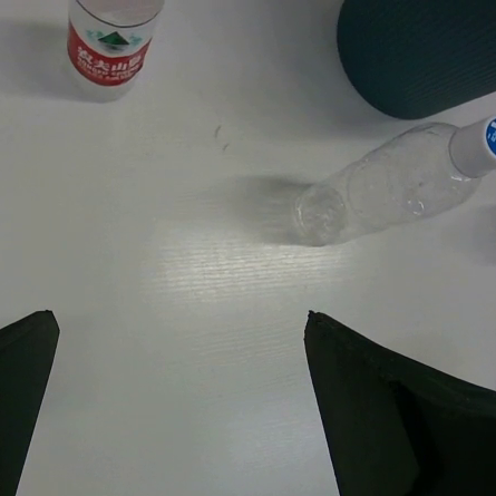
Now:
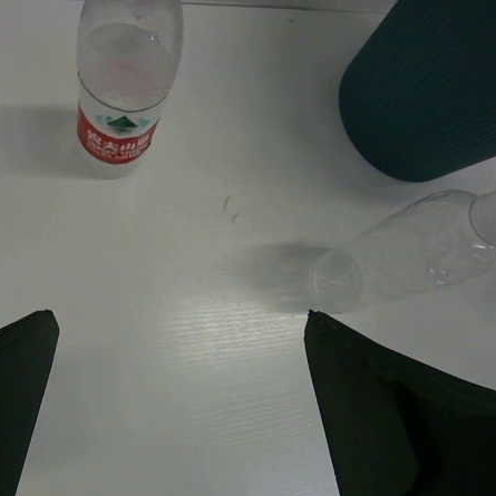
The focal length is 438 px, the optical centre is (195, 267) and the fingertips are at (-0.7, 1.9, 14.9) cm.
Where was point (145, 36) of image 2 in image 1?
out of view
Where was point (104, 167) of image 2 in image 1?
[94, 89]
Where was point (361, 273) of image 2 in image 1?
[345, 206]
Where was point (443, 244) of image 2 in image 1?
[422, 176]
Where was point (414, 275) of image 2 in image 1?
[393, 207]
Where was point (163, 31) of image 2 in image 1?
out of view
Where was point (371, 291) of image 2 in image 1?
[353, 224]
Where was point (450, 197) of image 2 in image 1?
[433, 130]
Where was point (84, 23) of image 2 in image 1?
out of view
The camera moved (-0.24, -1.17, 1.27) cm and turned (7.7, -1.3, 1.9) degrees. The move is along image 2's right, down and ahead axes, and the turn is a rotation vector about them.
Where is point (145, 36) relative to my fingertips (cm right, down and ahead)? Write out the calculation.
Same point in image 1: out of view, so can't triangulate
Depth ≈ 24.1 cm
Right of the camera = (x - centre x) * depth / focal length = (145 - 195) * 24.1 / 438 = -2.8 cm
Down from the camera = (y - centre y) * depth / focal length = (36 - 267) * 24.1 / 438 = -12.7 cm
Offset = (right, down, depth) - fingertips = (-2.8, -12.7, 24.1) - (-0.7, 1.9, 14.9) = (-2.1, -14.6, 9.2) cm
If I closed now, would that point be between the fingertips? no
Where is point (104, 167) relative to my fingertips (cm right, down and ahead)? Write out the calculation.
Same point in image 1: (94, 89)
Lens distortion: small
Corrected for the turn = (94, 89) rotated by (-7.7, 1.3, -1.9) degrees = (104, 158)
Disparity in y = 158 - 167 = -9 px, too small to triangulate
Depth ≈ 37.4 cm
Right of the camera = (x - centre x) * depth / focal length = (104 - 195) * 37.4 / 438 = -7.8 cm
Down from the camera = (y - centre y) * depth / focal length = (167 - 267) * 37.4 / 438 = -8.5 cm
Offset = (right, down, depth) - fingertips = (-7.8, -8.5, 37.4) - (-0.7, 1.9, 14.9) = (-7.1, -10.4, 22.5) cm
If I closed now, would that point be between the fingertips? no
